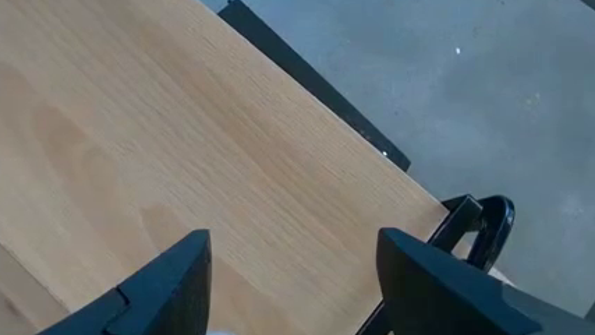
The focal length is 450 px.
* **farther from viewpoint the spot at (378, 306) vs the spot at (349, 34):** the spot at (349, 34)
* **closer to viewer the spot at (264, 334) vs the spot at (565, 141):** the spot at (264, 334)
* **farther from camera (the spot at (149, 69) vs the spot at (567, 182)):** the spot at (567, 182)
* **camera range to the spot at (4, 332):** 367 mm
